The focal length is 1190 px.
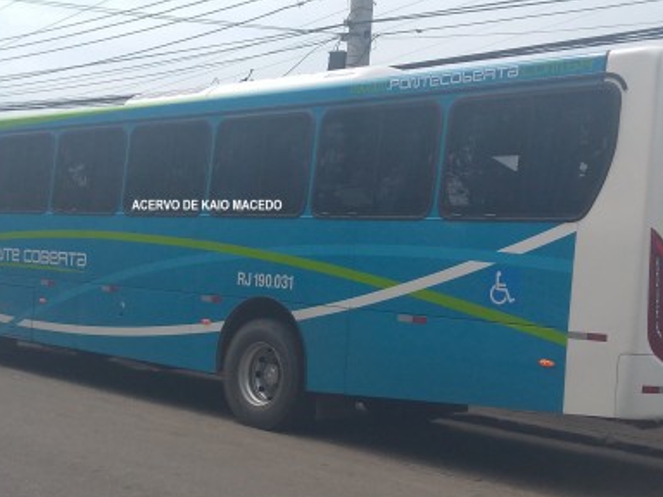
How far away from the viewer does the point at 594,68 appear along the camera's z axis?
9.32 m

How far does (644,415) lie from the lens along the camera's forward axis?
29.8ft

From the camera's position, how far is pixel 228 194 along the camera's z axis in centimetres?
1237

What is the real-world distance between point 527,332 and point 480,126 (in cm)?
183

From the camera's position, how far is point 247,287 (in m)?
12.0

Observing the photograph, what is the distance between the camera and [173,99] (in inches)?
522

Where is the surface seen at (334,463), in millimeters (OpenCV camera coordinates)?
(22, 1876, 10331)

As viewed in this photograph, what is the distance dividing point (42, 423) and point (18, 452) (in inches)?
63.3

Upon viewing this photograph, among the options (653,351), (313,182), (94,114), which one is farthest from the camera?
(94,114)

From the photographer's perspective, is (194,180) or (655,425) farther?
(194,180)

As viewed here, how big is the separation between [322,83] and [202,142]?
5.82ft

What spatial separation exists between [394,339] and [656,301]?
2.46 m

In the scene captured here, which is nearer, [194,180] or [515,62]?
[515,62]

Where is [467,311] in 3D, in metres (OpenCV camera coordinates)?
(1.14, 0.53, 10.01)

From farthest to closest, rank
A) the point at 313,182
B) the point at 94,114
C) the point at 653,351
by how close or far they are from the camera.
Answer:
the point at 94,114, the point at 313,182, the point at 653,351

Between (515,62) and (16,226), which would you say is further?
(16,226)

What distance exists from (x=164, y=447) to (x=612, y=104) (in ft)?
15.6

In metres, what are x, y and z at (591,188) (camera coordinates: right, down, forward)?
(2.01, -0.46, 9.29)

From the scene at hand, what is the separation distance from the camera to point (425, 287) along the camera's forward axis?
34.0 feet

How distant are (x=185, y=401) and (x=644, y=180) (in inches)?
268

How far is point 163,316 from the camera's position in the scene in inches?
510

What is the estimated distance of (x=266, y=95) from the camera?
39.9ft

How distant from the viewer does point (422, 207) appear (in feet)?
34.6
